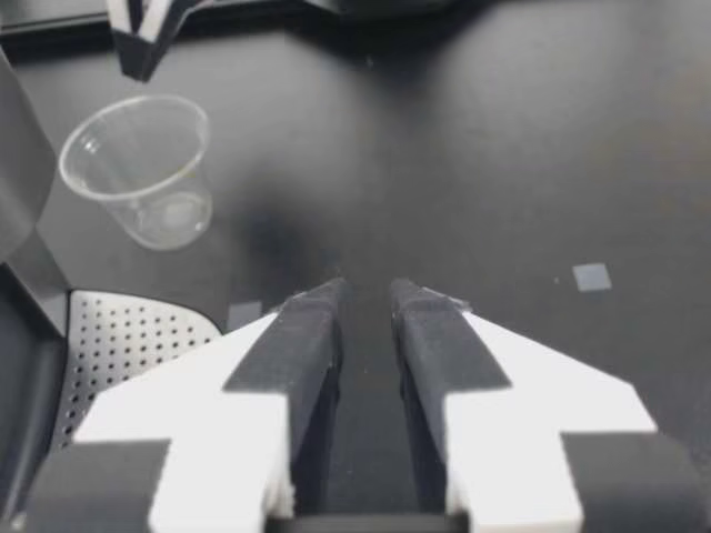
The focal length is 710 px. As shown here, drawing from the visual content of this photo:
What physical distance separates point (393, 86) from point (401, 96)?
0.014m

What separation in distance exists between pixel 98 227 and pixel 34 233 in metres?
0.098

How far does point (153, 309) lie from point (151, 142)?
134 millimetres

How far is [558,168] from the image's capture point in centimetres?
48.1

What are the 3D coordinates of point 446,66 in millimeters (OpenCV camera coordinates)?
(54, -155, 558)

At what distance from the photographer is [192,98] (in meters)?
0.565

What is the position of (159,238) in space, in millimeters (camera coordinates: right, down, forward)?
(-144, -16, 467)

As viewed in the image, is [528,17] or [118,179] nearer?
[118,179]

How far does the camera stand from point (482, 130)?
0.510 m

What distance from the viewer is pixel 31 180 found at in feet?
0.728

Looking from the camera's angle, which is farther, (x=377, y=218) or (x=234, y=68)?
(x=234, y=68)

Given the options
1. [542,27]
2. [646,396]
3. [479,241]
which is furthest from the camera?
[542,27]

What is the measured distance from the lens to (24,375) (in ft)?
1.220

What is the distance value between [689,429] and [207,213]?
1.044 feet

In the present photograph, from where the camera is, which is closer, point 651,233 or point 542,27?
point 651,233

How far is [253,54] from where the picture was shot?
0.591 meters

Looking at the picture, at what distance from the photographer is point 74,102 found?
0.577 m

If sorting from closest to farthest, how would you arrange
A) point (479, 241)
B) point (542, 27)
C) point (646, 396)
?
point (646, 396) < point (479, 241) < point (542, 27)

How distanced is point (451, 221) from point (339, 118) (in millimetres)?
133

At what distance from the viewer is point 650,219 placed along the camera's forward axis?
1.469 feet

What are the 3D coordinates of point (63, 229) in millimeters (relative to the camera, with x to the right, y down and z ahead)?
(-218, -23, 492)

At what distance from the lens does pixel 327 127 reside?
0.528m

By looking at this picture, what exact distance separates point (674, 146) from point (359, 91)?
233 mm
